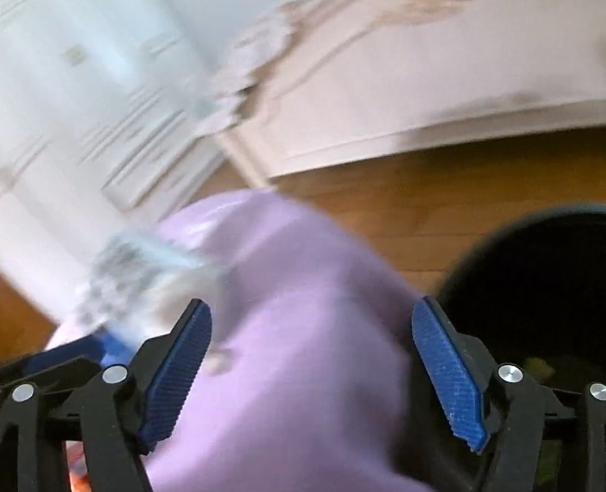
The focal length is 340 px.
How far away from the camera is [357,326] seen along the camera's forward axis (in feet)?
0.657

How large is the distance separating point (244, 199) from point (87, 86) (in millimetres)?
2207

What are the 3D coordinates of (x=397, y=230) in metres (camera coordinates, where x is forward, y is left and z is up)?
(1.029, -0.290, 0.045)

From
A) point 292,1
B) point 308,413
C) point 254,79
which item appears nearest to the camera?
point 308,413

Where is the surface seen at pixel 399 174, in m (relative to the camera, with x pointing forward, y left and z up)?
(1.214, -0.357, 0.263)

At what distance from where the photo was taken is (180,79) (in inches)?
90.24

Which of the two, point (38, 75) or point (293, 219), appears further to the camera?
point (38, 75)

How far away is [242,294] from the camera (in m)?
0.261

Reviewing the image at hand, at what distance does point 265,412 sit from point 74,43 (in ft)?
8.481

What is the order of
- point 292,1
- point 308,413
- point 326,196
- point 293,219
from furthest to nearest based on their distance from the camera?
point 326,196
point 292,1
point 293,219
point 308,413

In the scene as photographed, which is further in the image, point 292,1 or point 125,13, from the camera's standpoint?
point 125,13

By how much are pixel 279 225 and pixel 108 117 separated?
223.4 centimetres

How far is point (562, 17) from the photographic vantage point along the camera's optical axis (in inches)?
18.05

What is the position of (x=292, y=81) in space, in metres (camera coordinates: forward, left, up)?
(0.980, 0.033, 0.508)

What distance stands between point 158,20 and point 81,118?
1.024 meters

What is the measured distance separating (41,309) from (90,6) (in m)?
2.109

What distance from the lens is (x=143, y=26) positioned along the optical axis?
200.1 cm

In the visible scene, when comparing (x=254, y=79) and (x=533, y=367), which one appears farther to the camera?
(x=254, y=79)

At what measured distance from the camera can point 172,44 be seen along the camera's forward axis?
2.200 meters

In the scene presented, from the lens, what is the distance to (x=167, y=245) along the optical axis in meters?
0.297

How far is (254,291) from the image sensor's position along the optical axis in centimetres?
25.4

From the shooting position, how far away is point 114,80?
1914 millimetres

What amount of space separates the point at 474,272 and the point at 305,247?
15.8cm
